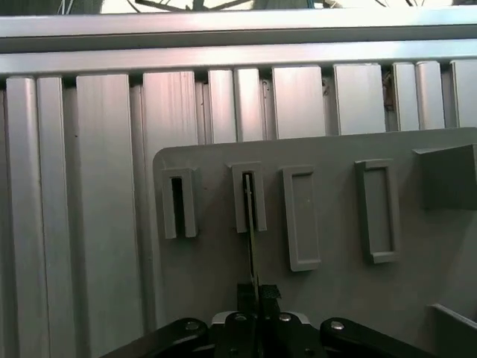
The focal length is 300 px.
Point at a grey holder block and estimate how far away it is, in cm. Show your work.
Pixel: (378, 199)
Opposite edges: (375, 160), (382, 262)
Apparent size = √((382 − 375)² + (262 − 160)²) = 102 px
Real size ≈ 5.8 cm
Depth = focal length × real size ÷ apparent size = 300 × 5.8 ÷ 102 = 17.1 cm
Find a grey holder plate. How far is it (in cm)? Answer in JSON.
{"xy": [352, 246], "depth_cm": 17.4}
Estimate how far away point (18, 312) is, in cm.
17.0
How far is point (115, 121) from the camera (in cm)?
17.7
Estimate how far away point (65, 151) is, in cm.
17.6
